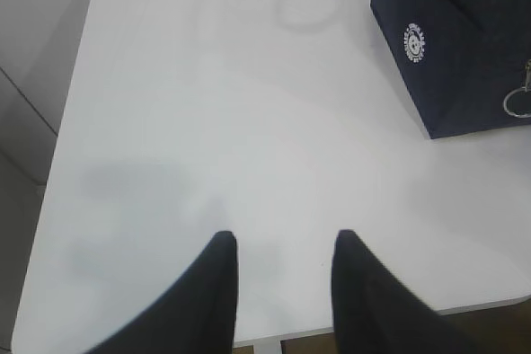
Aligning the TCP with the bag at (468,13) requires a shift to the right.
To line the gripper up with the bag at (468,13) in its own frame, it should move 12.5 centimetres right and 5.1 centimetres up.
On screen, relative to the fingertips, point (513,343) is lower.
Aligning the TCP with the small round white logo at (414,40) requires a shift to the right.
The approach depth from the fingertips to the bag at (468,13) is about 21.1 centimetres.
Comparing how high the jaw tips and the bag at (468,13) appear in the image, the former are lower.
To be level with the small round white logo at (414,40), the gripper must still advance 27.7 centimetres.
